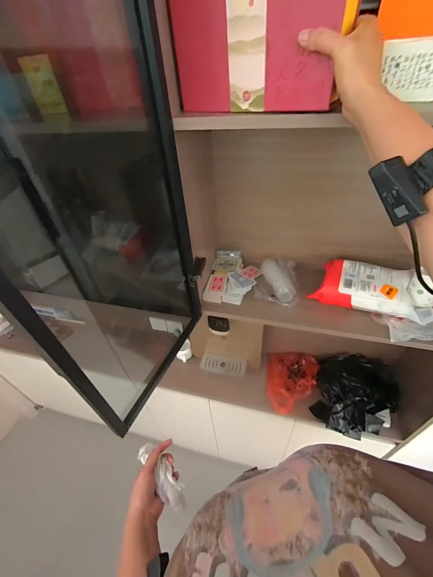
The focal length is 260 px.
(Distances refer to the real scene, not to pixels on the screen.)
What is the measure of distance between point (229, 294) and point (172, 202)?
13.66 inches

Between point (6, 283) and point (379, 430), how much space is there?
3.899 feet

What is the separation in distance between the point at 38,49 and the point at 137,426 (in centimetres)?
153.1

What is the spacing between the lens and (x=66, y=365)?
13.93 inches

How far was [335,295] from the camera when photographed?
2.286 feet

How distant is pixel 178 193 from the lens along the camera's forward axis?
1.694 feet

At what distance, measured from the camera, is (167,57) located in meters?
0.428

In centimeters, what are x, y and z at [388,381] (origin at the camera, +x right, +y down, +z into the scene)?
(67.1, 36.5, 100.9)

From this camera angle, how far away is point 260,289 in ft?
2.547

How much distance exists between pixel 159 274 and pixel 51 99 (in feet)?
1.633

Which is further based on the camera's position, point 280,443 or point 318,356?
point 280,443

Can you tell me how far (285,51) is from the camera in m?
0.355

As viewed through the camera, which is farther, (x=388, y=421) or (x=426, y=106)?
(x=388, y=421)

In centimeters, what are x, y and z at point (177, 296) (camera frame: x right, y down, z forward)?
(-12.8, 2.7, 85.1)

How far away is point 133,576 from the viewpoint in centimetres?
41.1

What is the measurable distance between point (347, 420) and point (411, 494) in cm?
88.2

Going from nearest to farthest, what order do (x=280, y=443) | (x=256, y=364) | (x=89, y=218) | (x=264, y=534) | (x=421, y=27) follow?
(x=264, y=534) < (x=421, y=27) < (x=89, y=218) < (x=256, y=364) < (x=280, y=443)

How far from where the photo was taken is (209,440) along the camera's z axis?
148.2cm

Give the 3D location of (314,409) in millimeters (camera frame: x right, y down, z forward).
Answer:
(383, 470, 1005)

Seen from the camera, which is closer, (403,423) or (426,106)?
(426,106)

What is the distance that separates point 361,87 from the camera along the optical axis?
0.319 meters

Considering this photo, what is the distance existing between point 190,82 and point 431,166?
0.385 meters

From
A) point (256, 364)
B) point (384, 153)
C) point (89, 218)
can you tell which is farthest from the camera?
point (256, 364)
